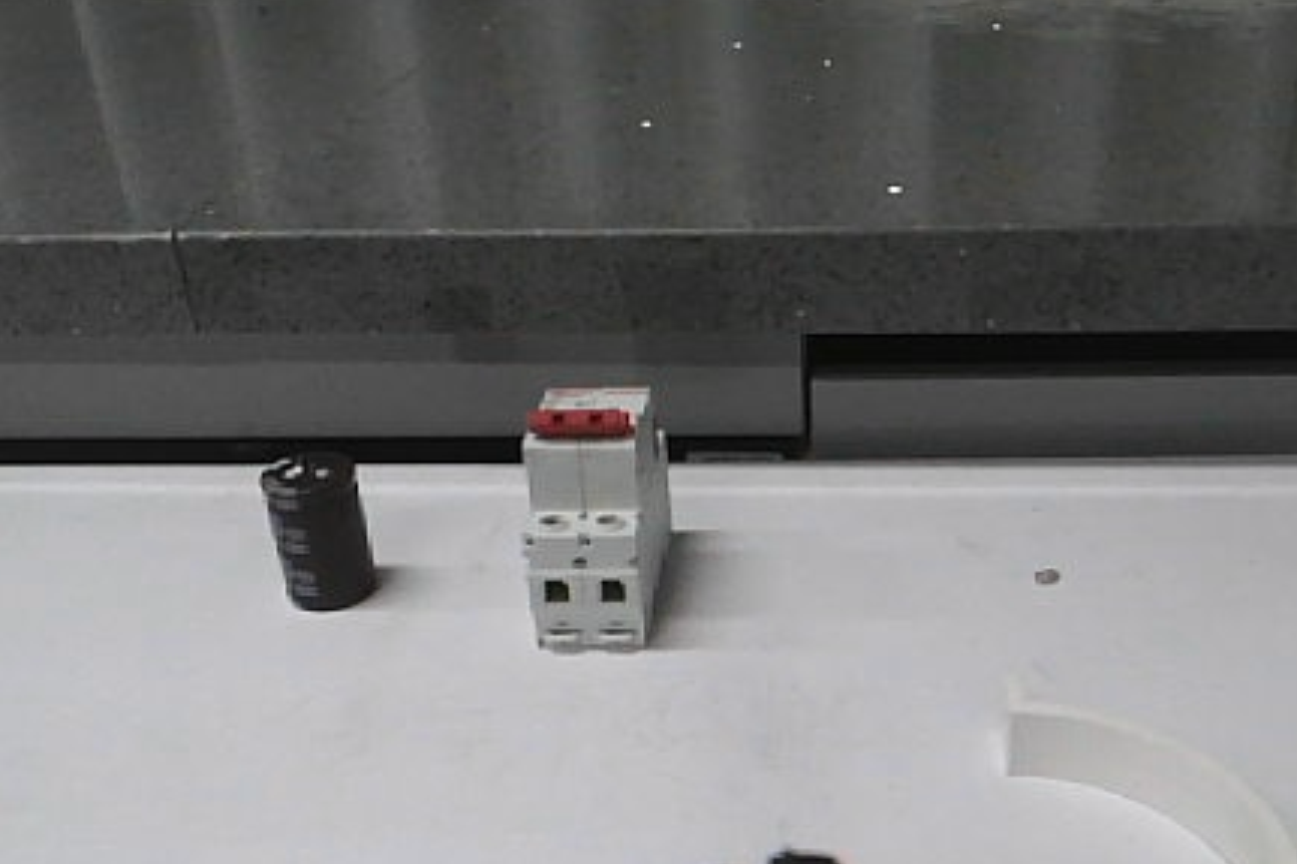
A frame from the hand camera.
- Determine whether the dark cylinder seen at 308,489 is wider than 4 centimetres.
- No.
